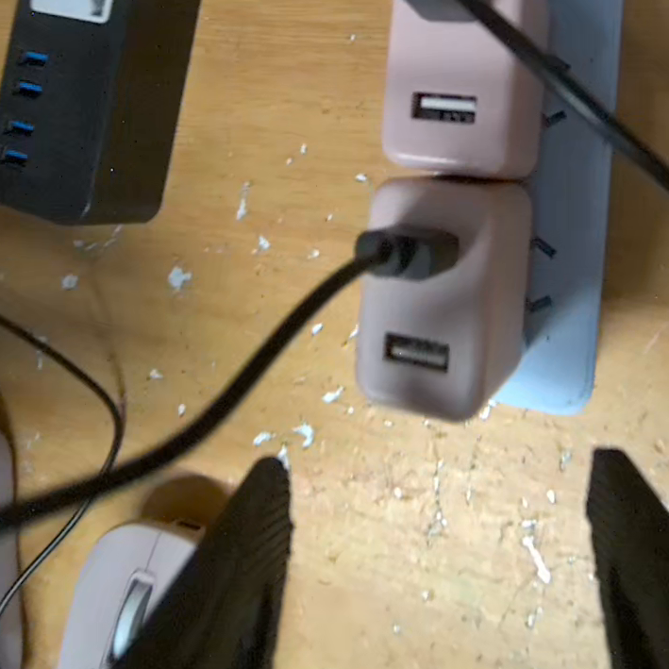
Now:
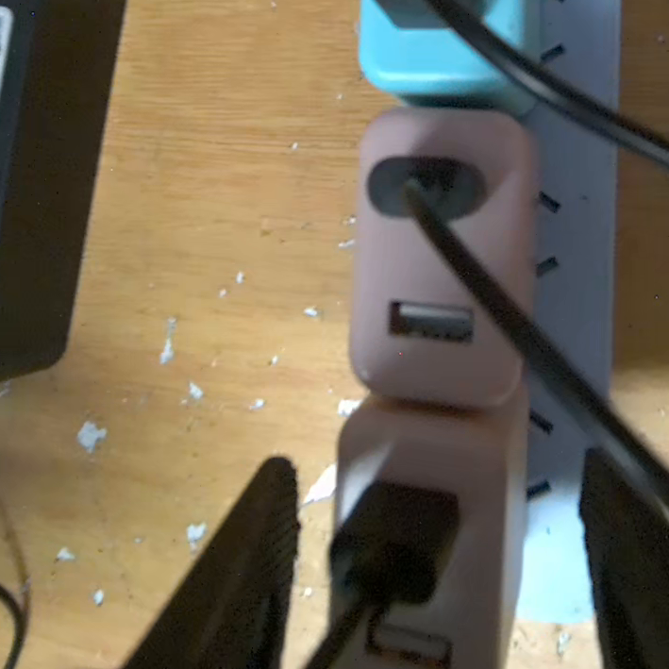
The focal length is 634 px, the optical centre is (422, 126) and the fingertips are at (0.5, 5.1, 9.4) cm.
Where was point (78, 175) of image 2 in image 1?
[176, 58]
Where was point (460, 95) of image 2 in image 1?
out of view
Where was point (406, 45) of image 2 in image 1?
out of view
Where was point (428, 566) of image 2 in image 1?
[429, 259]
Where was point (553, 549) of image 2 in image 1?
[552, 356]
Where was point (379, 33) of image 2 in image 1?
out of view
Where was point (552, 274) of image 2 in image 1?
[559, 125]
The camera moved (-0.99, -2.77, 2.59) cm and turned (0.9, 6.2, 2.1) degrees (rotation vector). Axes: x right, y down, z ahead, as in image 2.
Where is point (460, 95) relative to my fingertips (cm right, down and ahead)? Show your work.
Same point in image 1: out of view, so can't triangulate
Depth ≈ 9.5 cm
Right of the camera = (x - centre x) * depth / focal length = (460 - 422) * 9.5 / 634 = 0.6 cm
Down from the camera = (y - centre y) * depth / focal length = (95 - 126) * 9.5 / 634 = -0.5 cm
Offset = (right, down, depth) - fingertips = (0.6, -0.5, 9.5) - (0.5, 5.1, 9.4) = (0.1, -5.6, 0.1) cm
Between the fingers? no
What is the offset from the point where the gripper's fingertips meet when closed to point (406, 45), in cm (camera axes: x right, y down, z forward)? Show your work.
Same point in image 1: out of view, so can't triangulate
Depth ≈ 9.2 cm
Right of the camera = (x - centre x) * depth / focal length = (406 - 422) * 9.2 / 634 = -0.2 cm
Down from the camera = (y - centre y) * depth / focal length = (45 - 126) * 9.2 / 634 = -1.2 cm
Offset = (right, down, depth) - fingertips = (-0.2, -1.2, 9.2) - (0.5, 5.1, 9.4) = (-0.7, -6.3, -0.2) cm
Between the fingers? no
